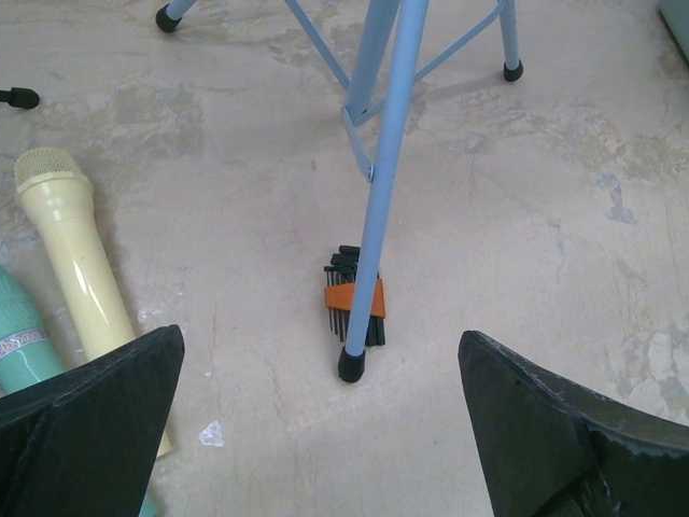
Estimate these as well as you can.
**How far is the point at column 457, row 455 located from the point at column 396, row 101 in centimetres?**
25.2 centimeters.

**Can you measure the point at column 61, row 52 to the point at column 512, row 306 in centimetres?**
46.0 centimeters.

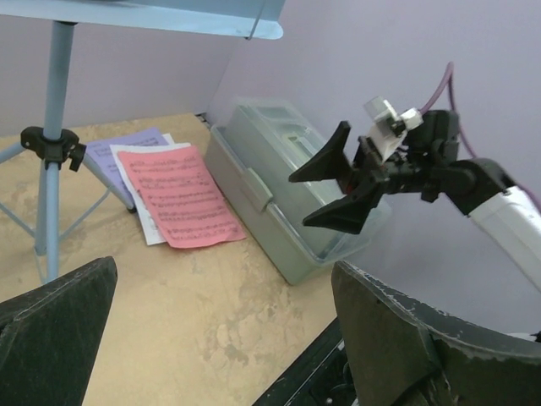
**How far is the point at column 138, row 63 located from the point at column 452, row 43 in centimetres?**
66.4 centimeters.

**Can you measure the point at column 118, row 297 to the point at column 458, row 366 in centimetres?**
61.8 centimeters.

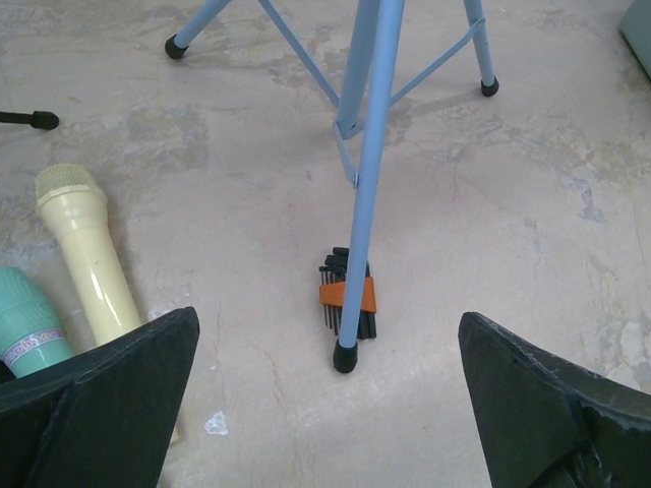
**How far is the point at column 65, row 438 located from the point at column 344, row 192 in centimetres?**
36.3 centimeters.

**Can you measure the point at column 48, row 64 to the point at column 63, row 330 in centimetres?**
28.2 centimeters.

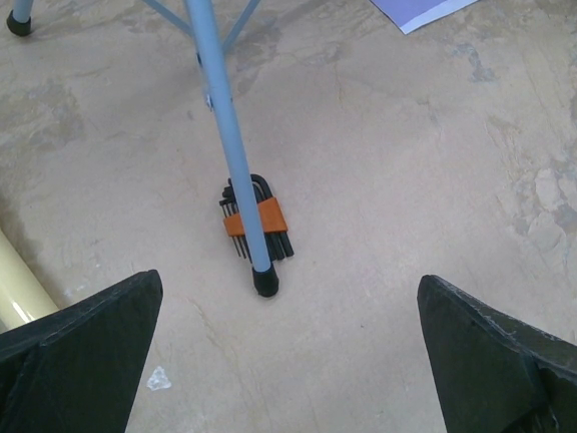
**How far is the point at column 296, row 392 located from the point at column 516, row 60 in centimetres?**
40.2 centimeters.

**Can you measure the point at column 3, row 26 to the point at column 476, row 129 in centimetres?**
49.2 centimeters.

